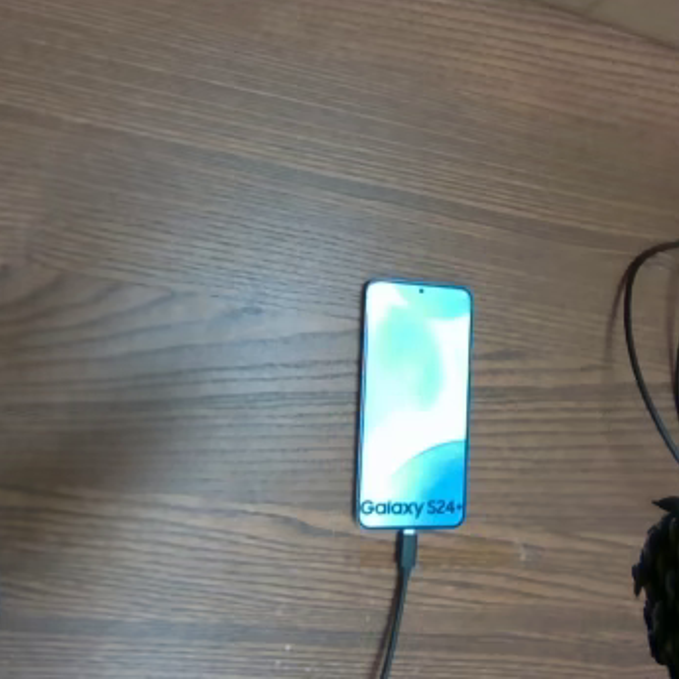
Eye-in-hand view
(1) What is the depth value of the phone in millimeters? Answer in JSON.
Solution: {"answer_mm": 415}
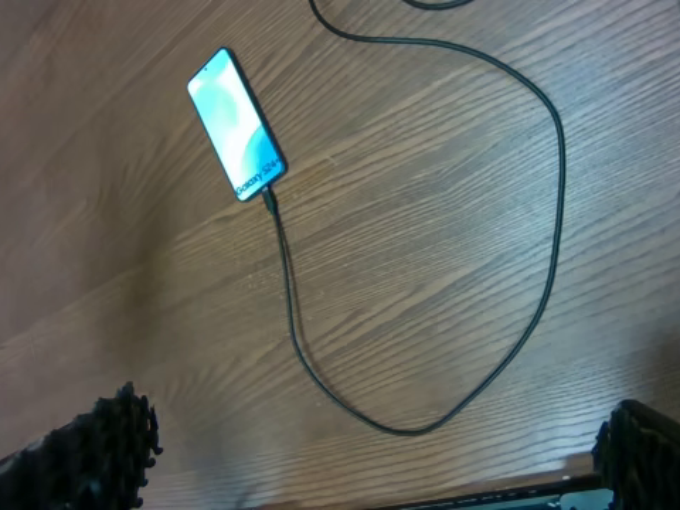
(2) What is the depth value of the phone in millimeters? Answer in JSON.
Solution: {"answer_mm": 502}
